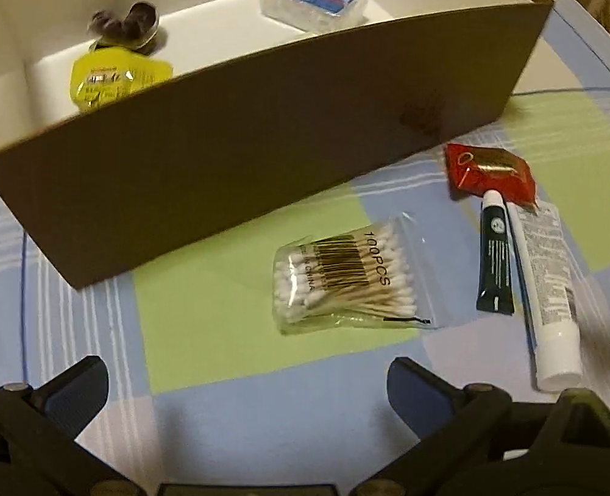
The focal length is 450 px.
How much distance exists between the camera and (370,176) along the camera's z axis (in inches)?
11.67

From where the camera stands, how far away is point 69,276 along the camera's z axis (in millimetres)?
222

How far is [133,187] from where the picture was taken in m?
0.195

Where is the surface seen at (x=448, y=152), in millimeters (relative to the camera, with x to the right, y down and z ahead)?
(99, -65, 296)

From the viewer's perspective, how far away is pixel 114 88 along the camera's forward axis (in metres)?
0.294

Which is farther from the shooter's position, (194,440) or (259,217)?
(259,217)

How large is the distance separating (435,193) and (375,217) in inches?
1.91

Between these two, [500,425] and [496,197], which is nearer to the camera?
[500,425]

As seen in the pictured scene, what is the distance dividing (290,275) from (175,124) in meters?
0.093

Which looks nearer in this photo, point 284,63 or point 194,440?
point 284,63

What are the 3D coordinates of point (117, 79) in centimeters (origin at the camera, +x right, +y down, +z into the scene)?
(-13.5, -12.5, 29.8)

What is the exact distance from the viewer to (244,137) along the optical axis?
20.7 centimetres

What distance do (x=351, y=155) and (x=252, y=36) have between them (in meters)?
0.171

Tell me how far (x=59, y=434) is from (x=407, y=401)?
92mm

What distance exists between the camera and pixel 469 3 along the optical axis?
30.3 cm

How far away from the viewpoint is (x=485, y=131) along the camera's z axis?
33.0cm

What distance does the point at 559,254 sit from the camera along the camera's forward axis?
0.259m

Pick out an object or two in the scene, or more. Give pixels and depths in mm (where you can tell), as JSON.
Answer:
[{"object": "brown box", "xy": [256, 155], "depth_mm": 224}, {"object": "checked tablecloth", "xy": [194, 338], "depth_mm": 232}, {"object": "yellow sachet", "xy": [113, 76], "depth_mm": 298}, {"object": "dark hair tie", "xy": [123, 24]}]
